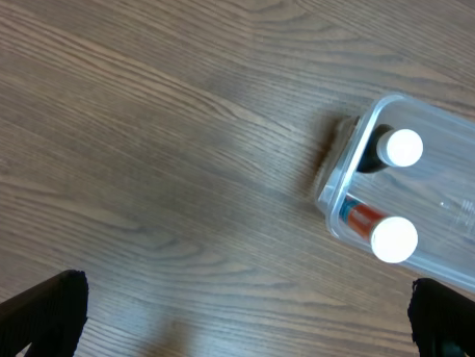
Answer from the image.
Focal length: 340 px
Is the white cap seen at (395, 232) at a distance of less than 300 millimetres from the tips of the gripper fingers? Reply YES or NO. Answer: YES
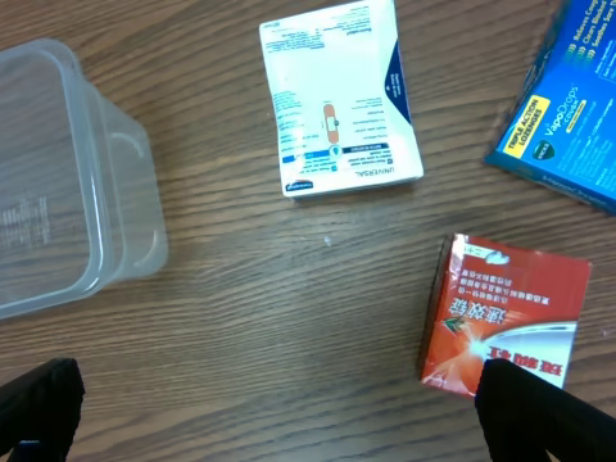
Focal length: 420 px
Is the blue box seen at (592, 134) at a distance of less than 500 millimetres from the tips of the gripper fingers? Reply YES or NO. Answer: YES
